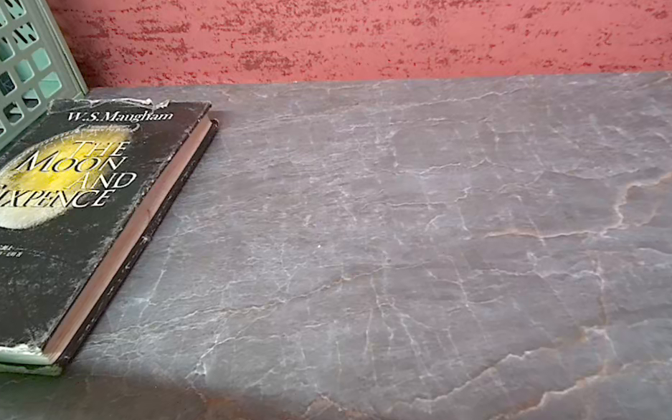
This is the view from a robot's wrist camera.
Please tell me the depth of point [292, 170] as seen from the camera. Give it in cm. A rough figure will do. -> About 36 cm from the camera.
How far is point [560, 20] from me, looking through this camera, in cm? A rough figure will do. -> 41 cm.
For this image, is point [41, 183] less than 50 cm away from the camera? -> Yes.
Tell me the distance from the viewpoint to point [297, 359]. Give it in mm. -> The depth is 242 mm.
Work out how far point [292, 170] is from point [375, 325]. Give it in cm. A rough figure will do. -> About 15 cm apart.
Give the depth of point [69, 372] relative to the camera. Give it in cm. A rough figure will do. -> Approximately 25 cm.
